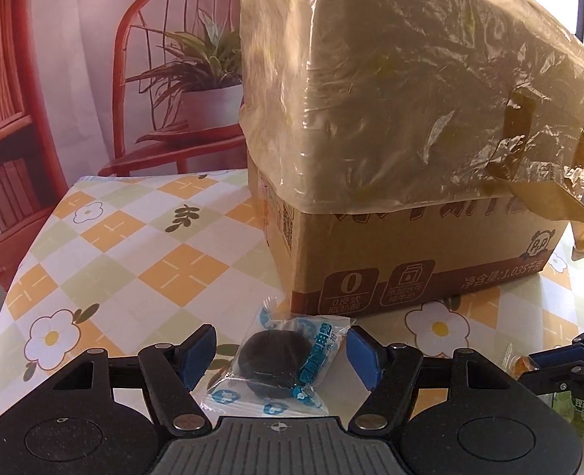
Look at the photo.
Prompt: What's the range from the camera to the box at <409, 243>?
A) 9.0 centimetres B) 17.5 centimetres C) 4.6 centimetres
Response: B

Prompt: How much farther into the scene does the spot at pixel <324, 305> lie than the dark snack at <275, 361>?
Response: 3.1 centimetres

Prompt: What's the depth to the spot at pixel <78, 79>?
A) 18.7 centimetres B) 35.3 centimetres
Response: B

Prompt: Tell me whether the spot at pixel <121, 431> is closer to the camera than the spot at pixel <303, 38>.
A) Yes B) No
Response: A

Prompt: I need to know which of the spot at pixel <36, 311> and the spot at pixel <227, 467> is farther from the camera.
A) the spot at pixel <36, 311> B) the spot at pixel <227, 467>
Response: A

